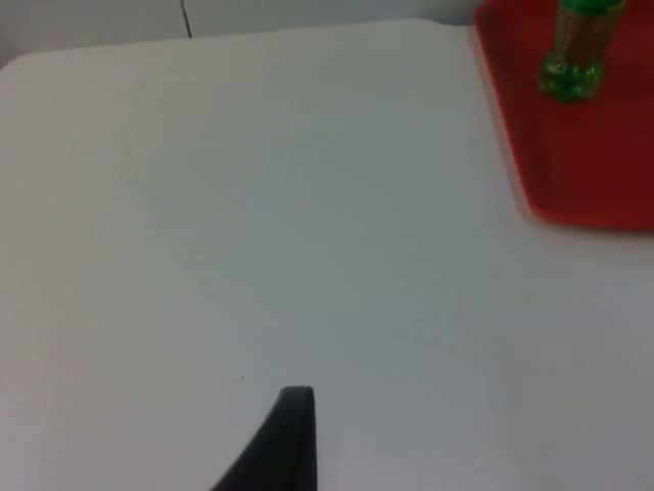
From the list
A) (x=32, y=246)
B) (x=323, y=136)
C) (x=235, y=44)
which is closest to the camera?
(x=32, y=246)

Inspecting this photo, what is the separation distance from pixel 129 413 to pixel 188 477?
0.064 meters

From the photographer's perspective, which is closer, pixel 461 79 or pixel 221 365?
pixel 221 365

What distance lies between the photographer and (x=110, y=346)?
18.24 inches

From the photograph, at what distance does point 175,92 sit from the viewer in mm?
663

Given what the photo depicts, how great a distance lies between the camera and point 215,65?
0.694 meters

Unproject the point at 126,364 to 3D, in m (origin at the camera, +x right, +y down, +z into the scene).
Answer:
(-0.147, 0.077, 0.452)

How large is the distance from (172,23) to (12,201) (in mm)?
283

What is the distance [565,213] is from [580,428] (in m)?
0.192

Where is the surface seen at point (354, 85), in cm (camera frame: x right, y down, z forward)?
(2.4, -18.0, 66.1)

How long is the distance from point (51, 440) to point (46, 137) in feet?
1.078

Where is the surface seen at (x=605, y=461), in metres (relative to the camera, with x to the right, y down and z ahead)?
(0.171, 0.128, 0.395)

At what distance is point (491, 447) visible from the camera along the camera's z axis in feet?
1.324

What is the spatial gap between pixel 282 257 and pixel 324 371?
11.2cm

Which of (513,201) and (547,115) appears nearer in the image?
(513,201)

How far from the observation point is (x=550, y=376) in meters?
0.434

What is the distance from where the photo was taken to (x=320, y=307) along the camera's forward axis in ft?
1.569

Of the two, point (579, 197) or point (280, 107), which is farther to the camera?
point (280, 107)

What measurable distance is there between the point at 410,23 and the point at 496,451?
51.8 cm

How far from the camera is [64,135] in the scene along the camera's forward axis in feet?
2.043

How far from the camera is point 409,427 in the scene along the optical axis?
41.4cm

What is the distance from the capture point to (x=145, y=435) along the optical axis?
0.417 metres

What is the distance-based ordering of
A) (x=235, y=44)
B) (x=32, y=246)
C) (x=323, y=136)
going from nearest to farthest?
(x=32, y=246) → (x=323, y=136) → (x=235, y=44)
